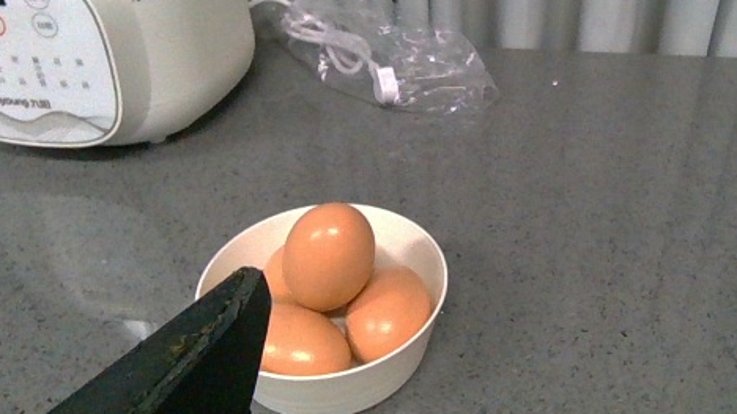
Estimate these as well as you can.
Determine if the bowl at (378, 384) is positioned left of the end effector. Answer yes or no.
yes
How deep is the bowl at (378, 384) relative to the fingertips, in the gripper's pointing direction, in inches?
4.3 in from the fingertips.
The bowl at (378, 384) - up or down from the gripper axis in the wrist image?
It has to go down to point at the bowl at (378, 384).
